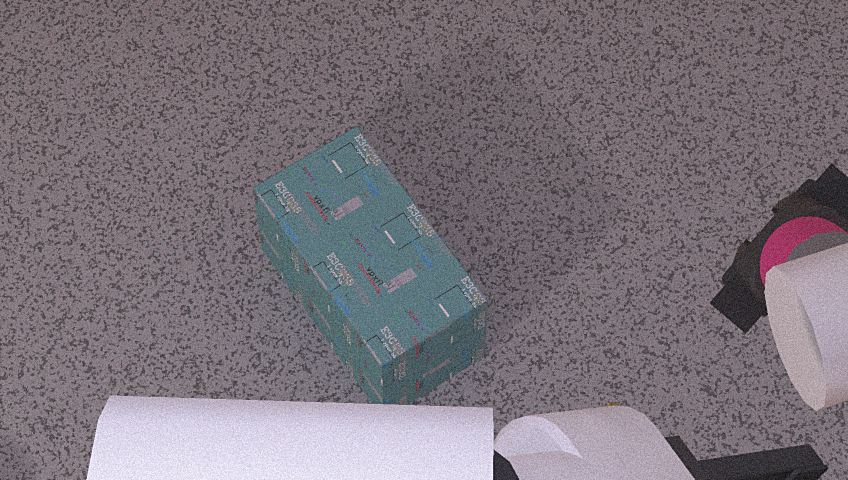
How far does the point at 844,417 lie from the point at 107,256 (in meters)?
0.426

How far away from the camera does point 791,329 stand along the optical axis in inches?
39.69

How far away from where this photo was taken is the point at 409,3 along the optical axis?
145.7cm

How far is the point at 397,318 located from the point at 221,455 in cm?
57.3

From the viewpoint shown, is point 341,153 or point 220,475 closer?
point 220,475

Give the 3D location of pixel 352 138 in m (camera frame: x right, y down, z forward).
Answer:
(-0.039, -0.056, 1.327)

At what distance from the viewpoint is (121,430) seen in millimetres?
717

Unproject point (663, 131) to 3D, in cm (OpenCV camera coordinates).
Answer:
(14.1, -6.4, 142.0)

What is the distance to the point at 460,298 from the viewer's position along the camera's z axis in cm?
128.6

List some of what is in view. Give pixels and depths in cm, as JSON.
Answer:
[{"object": "box", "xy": [371, 270], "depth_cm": 129.3}]

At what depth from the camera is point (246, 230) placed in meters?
1.392

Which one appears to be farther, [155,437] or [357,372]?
[357,372]

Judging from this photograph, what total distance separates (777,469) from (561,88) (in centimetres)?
52.6

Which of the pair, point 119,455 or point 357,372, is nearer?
point 119,455

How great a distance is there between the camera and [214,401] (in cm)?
74.1

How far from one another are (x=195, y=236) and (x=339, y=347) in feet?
0.379

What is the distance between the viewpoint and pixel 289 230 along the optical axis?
4.275 feet

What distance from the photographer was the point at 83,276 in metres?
1.379
